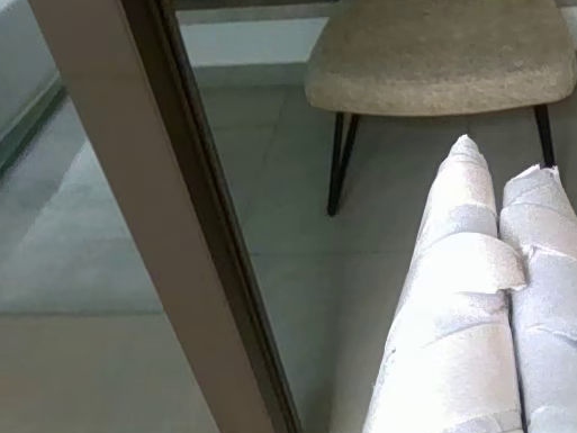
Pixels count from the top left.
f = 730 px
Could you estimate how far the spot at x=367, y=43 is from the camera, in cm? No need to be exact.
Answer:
I'd estimate 172 centimeters.
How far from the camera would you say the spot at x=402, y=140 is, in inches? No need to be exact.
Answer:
Depth: 77 inches.
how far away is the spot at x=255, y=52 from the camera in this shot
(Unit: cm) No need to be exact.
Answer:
It's roughly 233 centimeters from the lens.
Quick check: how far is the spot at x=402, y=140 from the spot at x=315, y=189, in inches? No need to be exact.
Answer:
It comes to 11 inches.
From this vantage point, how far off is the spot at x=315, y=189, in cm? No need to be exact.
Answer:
188 centimeters, roughly.
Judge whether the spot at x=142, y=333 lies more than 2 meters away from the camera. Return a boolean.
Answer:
False
